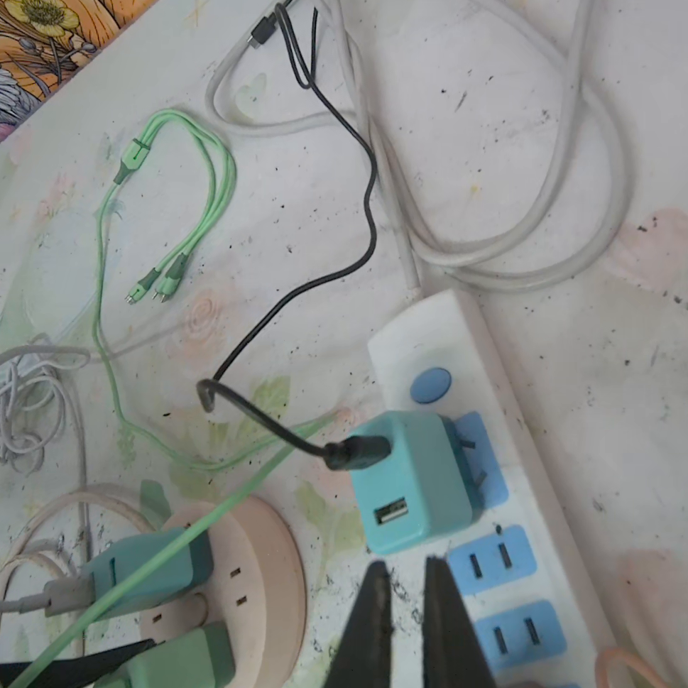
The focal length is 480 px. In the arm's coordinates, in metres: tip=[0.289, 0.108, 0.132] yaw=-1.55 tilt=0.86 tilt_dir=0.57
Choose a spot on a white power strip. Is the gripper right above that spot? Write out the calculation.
White power strip: at (543, 630)
Going straight down, the gripper lands at: (538, 515)
Gap right in the picture ≈ -0.001 m
Gap up in the picture ≈ -0.035 m
Picture right, in the arm's axes = (cos(yaw), sin(yaw)) = (cos(-1.55), sin(-1.55)) = (0.021, -1.000)
Picture up, in the arm's axes = (-sin(yaw), cos(yaw)) = (1.000, 0.021)
Move = gap right × picture right + gap up × picture up = -0.001 × (0.021, -1.000) + (-0.035) × (1.000, 0.021) = (-0.035, 0.000) m
Target = tip + move = (0.289, 0.108) + (-0.035, 0.000) = (0.254, 0.108) m
Length of the move = √((-0.035)² + 0.000²) = 0.035 m
Lined up (within 0.02 m)? 0.035 ≥ 0.02, so no
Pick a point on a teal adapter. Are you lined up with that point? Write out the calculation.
Teal adapter: at (415, 493)
Going straight down, the gripper lands at: (538, 515)
Gap right in the picture ≈ -0.026 m
Gap up in the picture ≈ 0.011 m
Picture right, in the arm's axes = (cos(yaw), sin(yaw)) = (cos(-1.55), sin(-1.55)) = (0.021, -1.000)
Picture up, in the arm's axes = (-sin(yaw), cos(yaw)) = (1.000, 0.021)
Move = gap right × picture right + gap up × picture up = -0.026 × (0.021, -1.000) + 0.011 × (1.000, 0.021) = (0.010, 0.026) m
Target = tip + move = (0.289, 0.108) + (0.010, 0.026) = (0.299, 0.134) m
Length of the move = √(0.010² + 0.026²) = 0.028 m
Lined up (within 0.02 m)? 0.028 ≥ 0.02, so no
